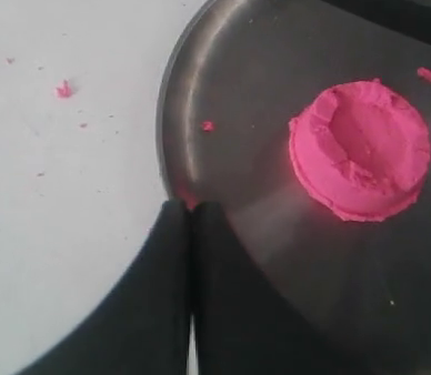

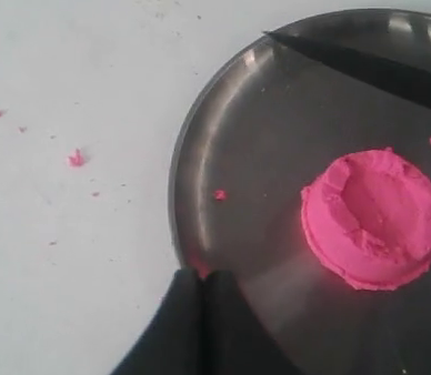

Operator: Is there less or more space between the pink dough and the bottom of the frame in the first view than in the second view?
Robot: More
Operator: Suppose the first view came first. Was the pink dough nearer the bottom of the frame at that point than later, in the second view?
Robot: No
